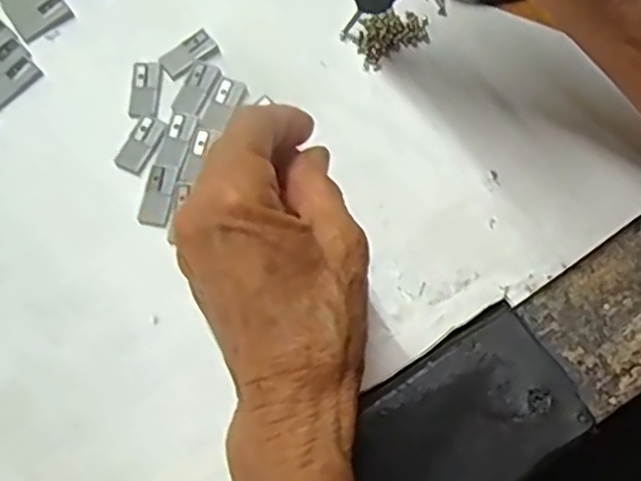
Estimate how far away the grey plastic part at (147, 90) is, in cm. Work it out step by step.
Edges: (148, 62), (142, 117)
Real span ≈ 2.7 cm
Span in the image = √((148 − 142)² + (117 − 62)²) = 55 px
Focal length ≈ 660 px
Depth = focal length × real span ÷ span in the image = 660 × 2.7 ÷ 55 = 32.4 cm
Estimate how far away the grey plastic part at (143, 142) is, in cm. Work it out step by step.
Edges: (157, 118), (125, 170)
Real span ≈ 2.8 cm
Span in the image = √((157 − 125)² + (170 − 118)²) = 61 px
Depth = focal length × real span ÷ span in the image = 660 × 2.8 ÷ 61 = 30.3 cm
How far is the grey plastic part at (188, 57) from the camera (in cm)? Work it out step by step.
Edges: (165, 72), (212, 38)
Real span ≈ 2.8 cm
Span in the image = √((212 − 165)² + (72 − 38)²) = 58 px
Depth = focal length × real span ÷ span in the image = 660 × 2.8 ÷ 58 = 31.9 cm
